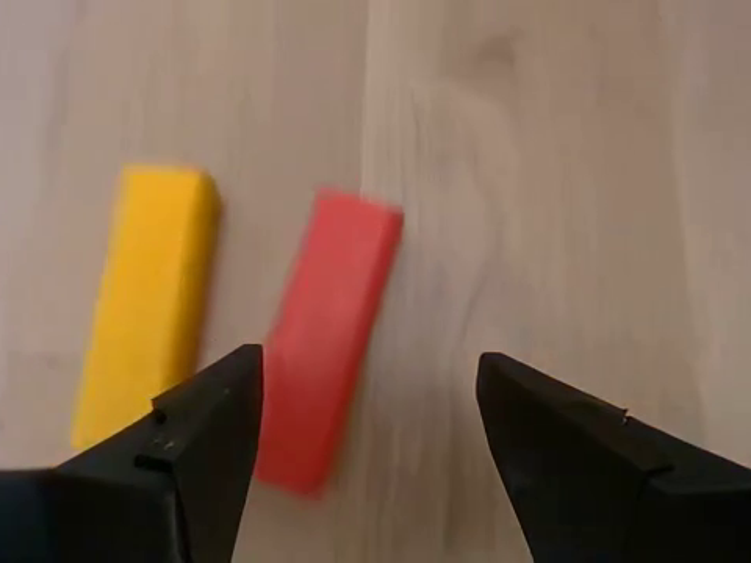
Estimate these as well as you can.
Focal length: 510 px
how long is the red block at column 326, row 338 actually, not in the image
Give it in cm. 7.6 cm
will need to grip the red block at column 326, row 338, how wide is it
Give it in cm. 2.4 cm
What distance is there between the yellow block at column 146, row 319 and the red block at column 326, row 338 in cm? 4.5 cm
